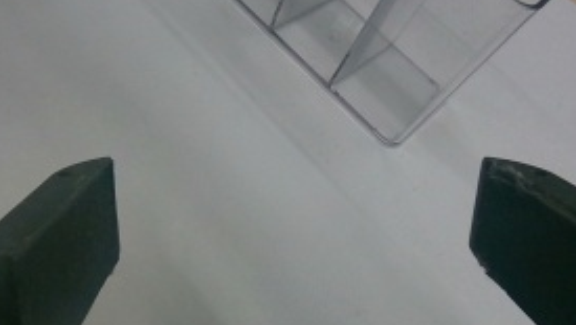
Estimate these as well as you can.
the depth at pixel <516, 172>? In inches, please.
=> 3.5in.
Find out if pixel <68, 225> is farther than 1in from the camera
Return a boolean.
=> True
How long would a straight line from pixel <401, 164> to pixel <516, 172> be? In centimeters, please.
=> 12.4cm.
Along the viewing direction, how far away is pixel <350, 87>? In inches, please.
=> 8.3in.
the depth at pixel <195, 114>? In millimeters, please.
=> 189mm.
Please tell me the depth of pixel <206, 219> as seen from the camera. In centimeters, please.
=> 16.8cm.
